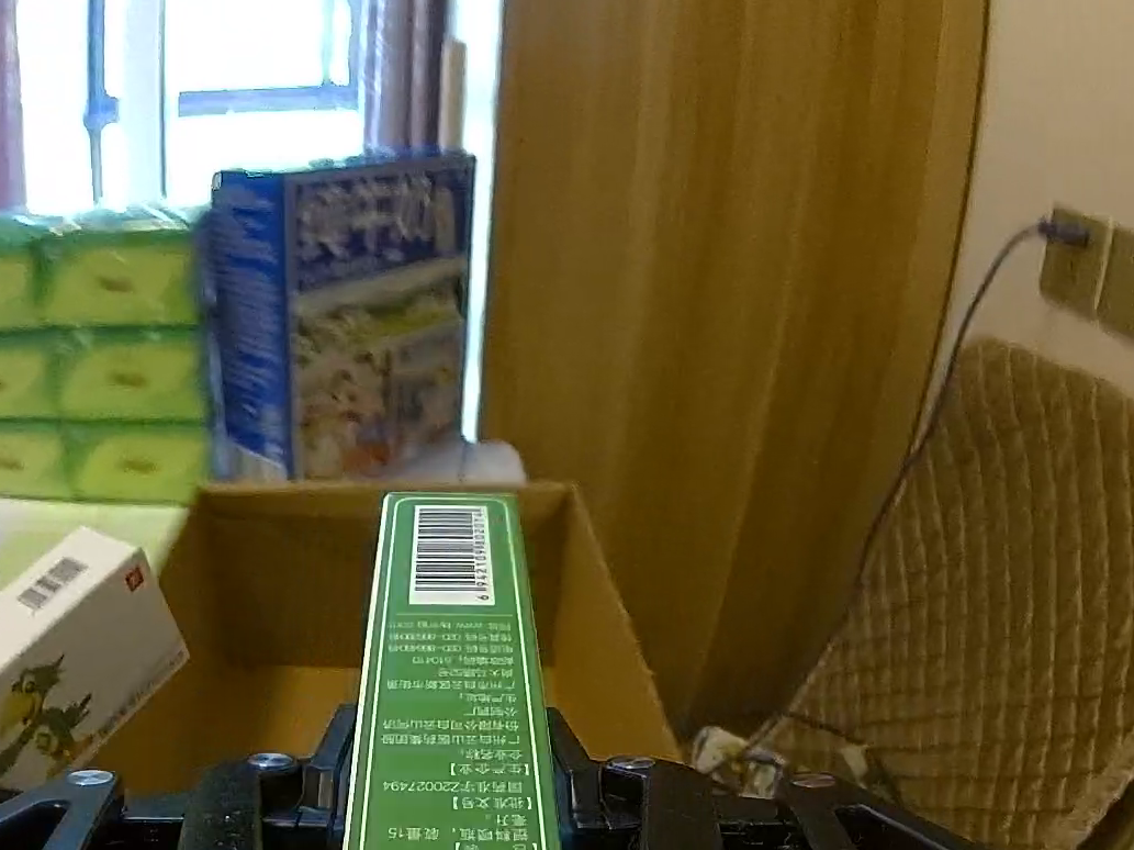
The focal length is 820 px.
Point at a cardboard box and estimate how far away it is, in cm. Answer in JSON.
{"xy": [274, 605], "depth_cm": 47.7}
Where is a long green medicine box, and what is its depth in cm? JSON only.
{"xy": [456, 704], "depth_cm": 11.5}
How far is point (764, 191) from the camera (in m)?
0.683
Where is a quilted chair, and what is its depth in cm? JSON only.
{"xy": [1032, 605], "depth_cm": 54.9}
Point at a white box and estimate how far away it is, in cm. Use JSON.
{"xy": [11, 671], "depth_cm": 16.0}
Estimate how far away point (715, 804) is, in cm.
8.5
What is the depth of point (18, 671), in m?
0.162
